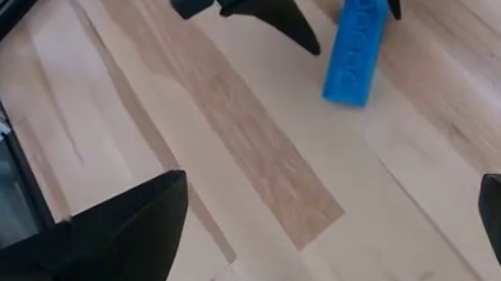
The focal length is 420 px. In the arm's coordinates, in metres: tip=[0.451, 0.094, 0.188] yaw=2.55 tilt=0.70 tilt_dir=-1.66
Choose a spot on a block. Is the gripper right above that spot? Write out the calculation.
Block: at (353, 42)
Spot straight below the gripper: (420, 209)
Offset right in the picture ≈ -0.039 m
Offset up in the picture ≈ 0.121 m
Picture right, in the arm's axes = (cos(yaw), sin(yaw)) = (cos(2.55), sin(2.55)) = (-0.830, 0.558)
Picture up, in the arm's axes = (-sin(yaw), cos(yaw)) = (-0.558, -0.830)
Move = offset right × picture right + offset up × picture up = -0.039 × (-0.830, 0.558) + 0.121 × (-0.558, -0.830) = (-0.035, -0.122) m
Goal = tip + move = (0.451, 0.094) + (-0.035, -0.122) = (0.416, -0.028) m
Length of the move = √((-0.035)² + (-0.122)²) = 0.127 m
Lined up (within 0.02 m)? 0.127 ≥ 0.02, so no
